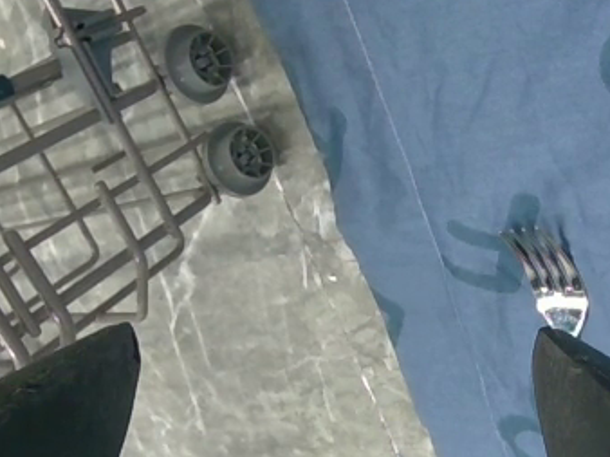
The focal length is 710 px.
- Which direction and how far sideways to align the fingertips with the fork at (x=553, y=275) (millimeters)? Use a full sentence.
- The lateral shift required before the jaws line up with the fork at (x=553, y=275) is 85 mm to the right.
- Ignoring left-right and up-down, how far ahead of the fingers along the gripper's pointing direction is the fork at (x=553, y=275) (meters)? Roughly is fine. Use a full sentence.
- Only counting the approach direction, the fork at (x=553, y=275) is forward of the fingertip plane by 0.10 m.
